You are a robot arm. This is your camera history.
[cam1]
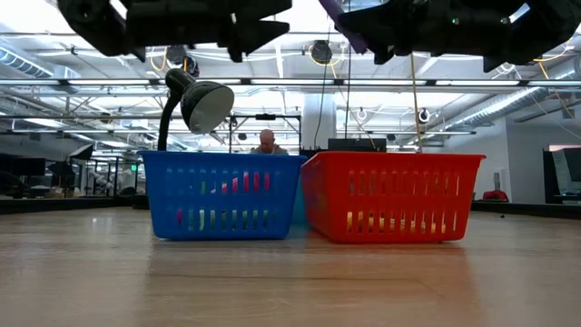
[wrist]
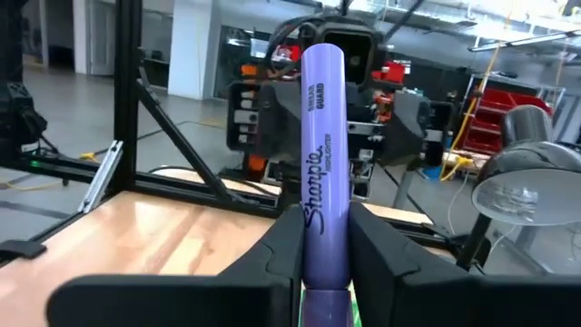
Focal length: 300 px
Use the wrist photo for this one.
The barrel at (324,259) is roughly 0.016 metres across.
